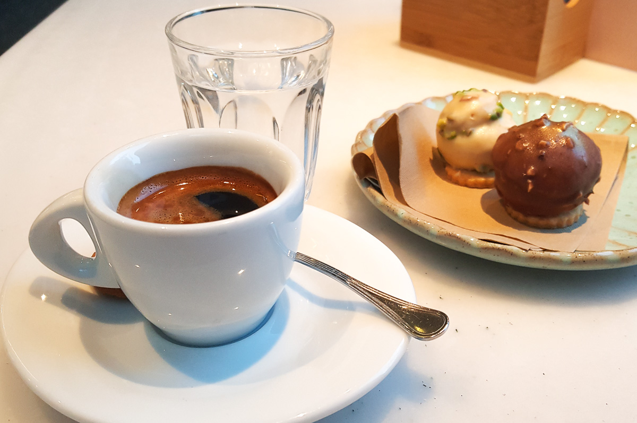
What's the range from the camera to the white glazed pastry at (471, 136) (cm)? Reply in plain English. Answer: From where the picture was taken, the white glazed pastry at (471, 136) is about 36.3 centimeters away.
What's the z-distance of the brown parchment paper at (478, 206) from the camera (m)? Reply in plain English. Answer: The estimated depth of the brown parchment paper at (478, 206) from the camera is 0.343 meters.
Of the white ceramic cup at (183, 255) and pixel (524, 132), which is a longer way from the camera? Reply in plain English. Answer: Comparing how far the white ceramic cup at (183, 255) and pixel (524, 132) are from the camera, the farther is pixel (524, 132).
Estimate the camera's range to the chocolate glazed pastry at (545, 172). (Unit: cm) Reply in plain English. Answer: The chocolate glazed pastry at (545, 172) has a depth from the camera of 32.4 centimeters.
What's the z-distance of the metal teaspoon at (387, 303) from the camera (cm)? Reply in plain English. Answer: In this image, the depth of the metal teaspoon at (387, 303) is roughly 25.7 centimeters.
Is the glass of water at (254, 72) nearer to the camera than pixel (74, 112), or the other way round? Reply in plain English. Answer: Checking pixel (74, 112) against the glass of water at (254, 72), the one with less depth is the glass of water at (254, 72).
